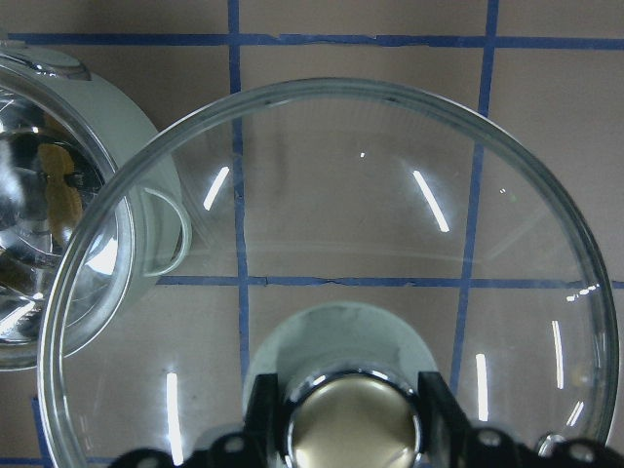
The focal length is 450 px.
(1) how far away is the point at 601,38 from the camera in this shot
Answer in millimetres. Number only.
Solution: 414
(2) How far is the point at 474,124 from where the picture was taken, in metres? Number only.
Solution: 0.19
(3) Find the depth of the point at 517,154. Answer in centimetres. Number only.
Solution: 19
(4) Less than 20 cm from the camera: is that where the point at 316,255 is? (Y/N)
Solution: N
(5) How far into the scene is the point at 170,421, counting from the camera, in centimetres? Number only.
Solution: 52
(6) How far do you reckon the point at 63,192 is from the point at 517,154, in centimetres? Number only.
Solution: 38
